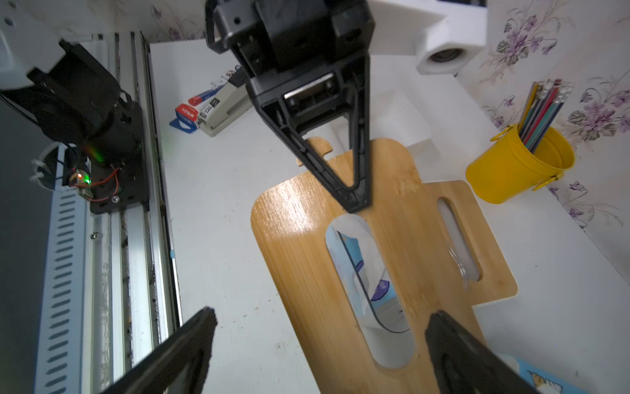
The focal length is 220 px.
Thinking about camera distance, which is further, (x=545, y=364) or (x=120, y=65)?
(x=120, y=65)

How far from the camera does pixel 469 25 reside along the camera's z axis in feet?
0.412

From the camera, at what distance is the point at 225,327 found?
0.929 feet

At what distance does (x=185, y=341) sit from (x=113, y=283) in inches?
12.21

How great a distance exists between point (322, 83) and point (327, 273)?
0.339 ft

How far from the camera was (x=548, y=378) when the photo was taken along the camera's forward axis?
0.832 feet

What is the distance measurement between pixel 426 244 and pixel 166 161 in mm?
408

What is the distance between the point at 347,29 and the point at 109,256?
15.14 inches

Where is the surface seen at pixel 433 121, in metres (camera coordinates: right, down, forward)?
(0.268, -0.158, 0.505)

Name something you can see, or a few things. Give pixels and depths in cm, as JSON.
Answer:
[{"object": "wooden lid", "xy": [306, 259], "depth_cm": 13.8}]

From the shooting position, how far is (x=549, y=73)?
1.525ft

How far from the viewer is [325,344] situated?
140 millimetres

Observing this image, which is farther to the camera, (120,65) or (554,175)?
(120,65)

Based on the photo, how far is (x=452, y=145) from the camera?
0.481 meters

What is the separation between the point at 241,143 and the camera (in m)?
0.407

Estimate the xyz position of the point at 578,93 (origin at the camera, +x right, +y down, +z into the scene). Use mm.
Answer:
(520, -190, 436)

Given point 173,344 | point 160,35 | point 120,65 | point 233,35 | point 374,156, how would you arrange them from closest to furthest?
point 173,344 < point 233,35 < point 374,156 < point 120,65 < point 160,35

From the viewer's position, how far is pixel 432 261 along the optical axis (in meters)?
0.138
